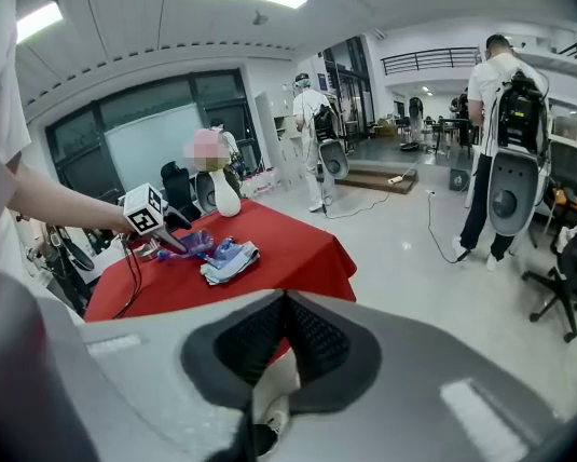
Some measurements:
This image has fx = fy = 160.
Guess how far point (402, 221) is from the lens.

1.58 metres

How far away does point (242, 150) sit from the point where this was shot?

3.02 metres

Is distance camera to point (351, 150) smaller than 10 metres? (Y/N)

Y

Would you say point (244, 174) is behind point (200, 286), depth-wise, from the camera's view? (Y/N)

Y

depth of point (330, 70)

3.32 metres

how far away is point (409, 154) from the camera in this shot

2.75 metres

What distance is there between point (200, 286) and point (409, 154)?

4.02 metres

